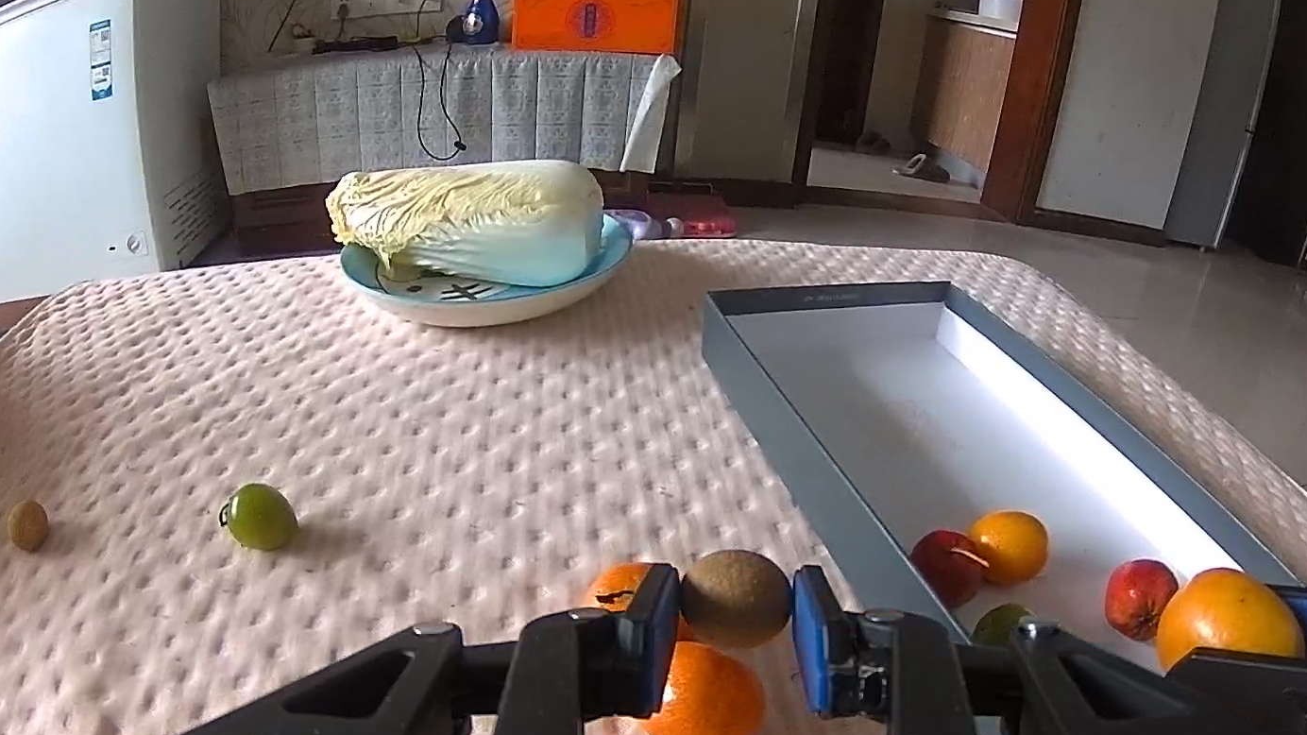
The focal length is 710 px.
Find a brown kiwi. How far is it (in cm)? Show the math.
Pixel: (736, 594)
Endpoints: (736, 550), (736, 648)
Span in pixels = 648 − 550 = 98 px
Physical span ≈ 2.1 cm
Depth = focal length × physical span ÷ span in pixels = 710 × 2.1 ÷ 98 = 15.2 cm
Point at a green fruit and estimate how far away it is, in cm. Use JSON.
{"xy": [258, 518], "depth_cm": 23.3}
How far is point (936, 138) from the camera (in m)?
3.19
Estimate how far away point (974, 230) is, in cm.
243.9
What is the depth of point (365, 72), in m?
1.37
